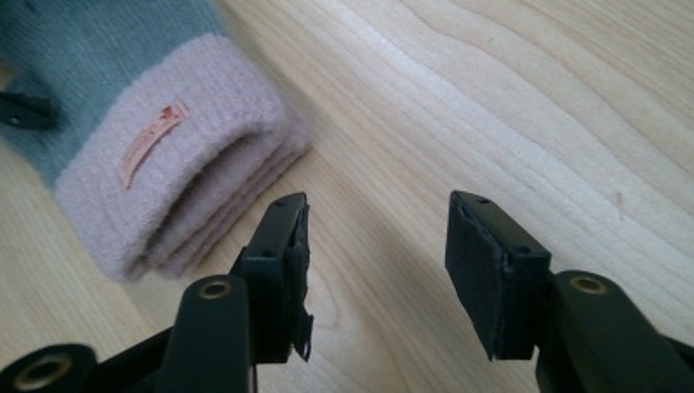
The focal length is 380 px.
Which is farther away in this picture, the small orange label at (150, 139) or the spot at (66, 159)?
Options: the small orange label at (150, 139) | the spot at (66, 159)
the spot at (66, 159)
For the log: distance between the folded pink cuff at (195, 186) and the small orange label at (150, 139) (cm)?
2.0 centimeters
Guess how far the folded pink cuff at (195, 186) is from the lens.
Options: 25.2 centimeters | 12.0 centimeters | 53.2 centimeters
12.0 centimeters
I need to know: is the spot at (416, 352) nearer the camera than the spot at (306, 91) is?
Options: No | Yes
Yes
